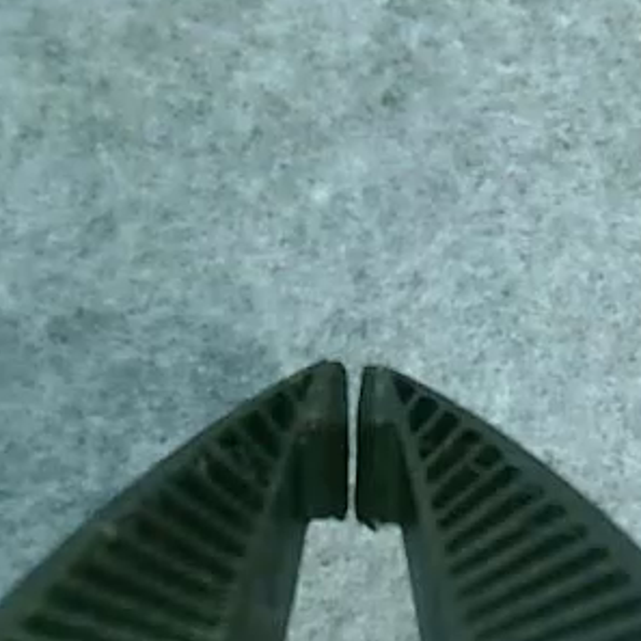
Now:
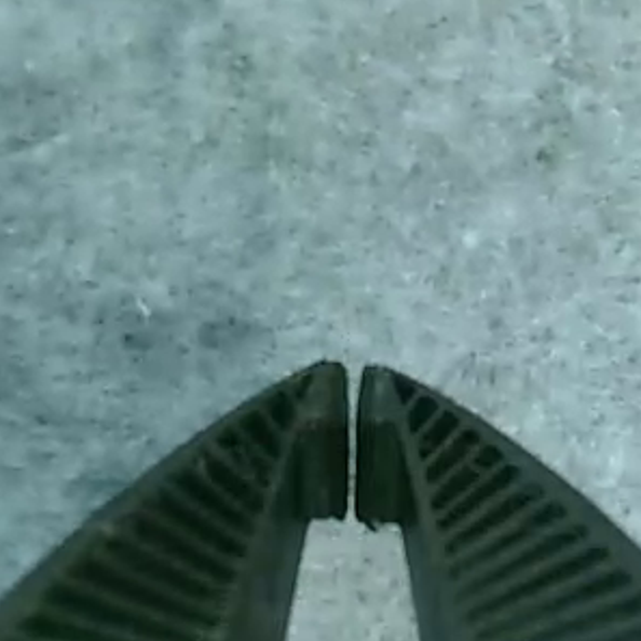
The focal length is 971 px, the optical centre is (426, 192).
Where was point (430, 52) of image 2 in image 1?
[255, 9]
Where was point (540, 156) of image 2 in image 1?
[385, 100]
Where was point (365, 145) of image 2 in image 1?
[199, 114]
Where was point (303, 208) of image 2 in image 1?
[141, 187]
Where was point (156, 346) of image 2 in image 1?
[3, 349]
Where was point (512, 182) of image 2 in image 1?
[358, 130]
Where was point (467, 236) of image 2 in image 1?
[317, 192]
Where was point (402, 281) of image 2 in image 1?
[256, 247]
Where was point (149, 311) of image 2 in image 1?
out of view
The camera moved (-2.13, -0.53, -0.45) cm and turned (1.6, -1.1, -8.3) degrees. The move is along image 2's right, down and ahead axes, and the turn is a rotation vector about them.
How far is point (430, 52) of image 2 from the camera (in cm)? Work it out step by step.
Same point in image 1: (255, 9)
Lens distortion: small
Without the rotation = (255, 9) rotated by (-1.6, 1.1, 8.3) degrees = (301, 16)
Shift in x = 301 − 430 = -129 px
Pixels from centre = 301 − 426 = -125 px
Depth = (focal length × move right − pixels from centre × move ahead) ÷ shift = (971 × (-2.13) − (-125) × (-0.45)) ÷ (-129) = (-2068.23 − 56.25) ÷ (-129) = -2124.48 ÷ (-129) = 16.5 cm
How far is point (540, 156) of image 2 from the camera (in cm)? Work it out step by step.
Same point in image 1: (385, 100)
Lens distortion: small
Without the rotation = (385, 100) rotated by (-1.6, 1.1, 8.3) degrees = (415, 124)
Shift in x = 415 − 540 = -125 px
Pixels from centre = 415 − 426 = -11 px
Depth = (focal length × move right − pixels from centre × move ahead) ÷ shift = (971 × (-2.13) − (-11) × (-0.45)) ÷ (-125) = (-2068.23 − 4.95) ÷ (-125) = -2073.18 ÷ (-125) = 16.6 cm
